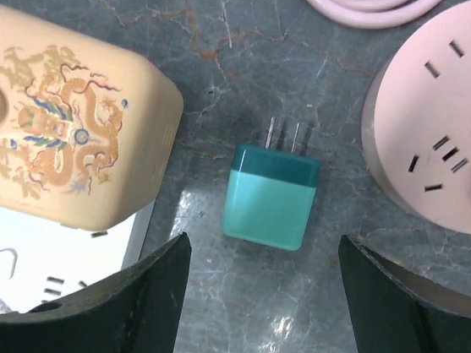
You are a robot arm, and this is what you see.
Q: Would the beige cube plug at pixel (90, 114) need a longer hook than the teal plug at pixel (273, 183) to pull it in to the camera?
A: no
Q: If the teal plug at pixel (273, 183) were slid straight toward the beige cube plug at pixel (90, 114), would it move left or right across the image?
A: left
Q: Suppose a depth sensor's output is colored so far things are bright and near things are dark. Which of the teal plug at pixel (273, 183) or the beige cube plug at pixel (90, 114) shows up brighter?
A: the teal plug
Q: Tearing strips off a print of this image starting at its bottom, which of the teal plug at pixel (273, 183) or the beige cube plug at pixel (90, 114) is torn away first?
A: the teal plug
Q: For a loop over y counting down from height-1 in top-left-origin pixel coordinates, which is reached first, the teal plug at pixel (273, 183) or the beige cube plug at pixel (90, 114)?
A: the teal plug
